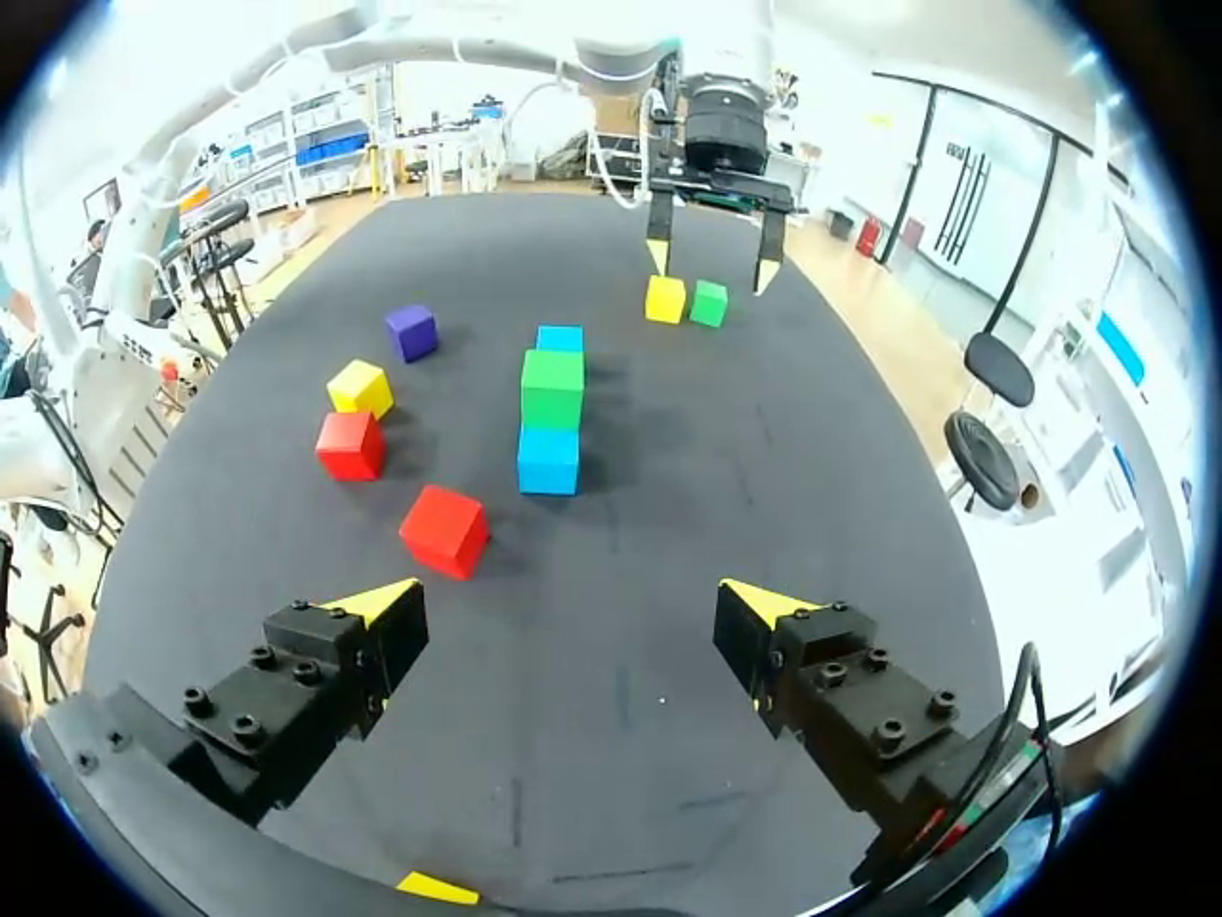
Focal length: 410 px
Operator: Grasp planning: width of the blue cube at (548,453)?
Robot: In reality, the blue cube at (548,453) is 2.9 cm wide.
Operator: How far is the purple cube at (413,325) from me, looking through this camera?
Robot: The z-distance from the camera to the purple cube at (413,325) is 26.6 cm.
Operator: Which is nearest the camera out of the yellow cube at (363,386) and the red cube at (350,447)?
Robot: Between the yellow cube at (363,386) and the red cube at (350,447), the lens is nearest to the red cube.
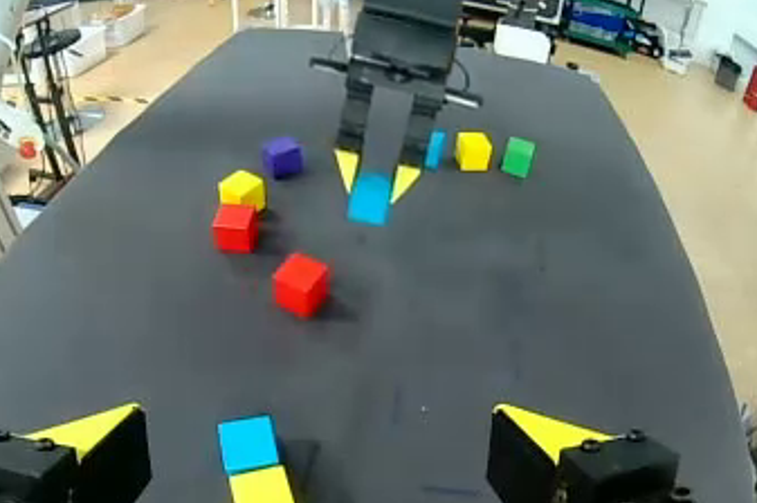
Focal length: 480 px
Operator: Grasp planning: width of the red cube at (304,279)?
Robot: In reality, the red cube at (304,279) is 3.9 cm wide.
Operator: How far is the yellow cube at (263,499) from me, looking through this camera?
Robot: The z-distance from the camera to the yellow cube at (263,499) is 22.0 cm.
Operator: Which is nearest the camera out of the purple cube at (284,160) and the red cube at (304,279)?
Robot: Between the purple cube at (284,160) and the red cube at (304,279), the lens is nearest to the red cube.
